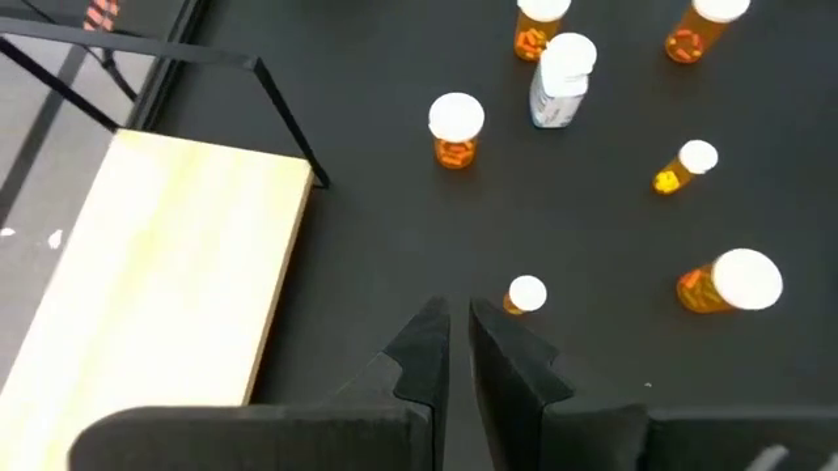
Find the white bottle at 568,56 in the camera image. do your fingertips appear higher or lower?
The fingertips are lower in the camera image.
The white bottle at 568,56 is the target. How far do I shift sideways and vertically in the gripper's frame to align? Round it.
Shift 11 centimetres to the right and 8 centimetres up.
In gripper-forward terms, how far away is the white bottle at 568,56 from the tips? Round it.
29 centimetres or so.
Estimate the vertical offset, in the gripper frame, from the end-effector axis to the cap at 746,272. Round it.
In the gripper frame, the vertical correction needed to align with the cap at 746,272 is 8 centimetres down.
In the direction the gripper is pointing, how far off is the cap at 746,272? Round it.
19 centimetres more.
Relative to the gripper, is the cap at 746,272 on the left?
No
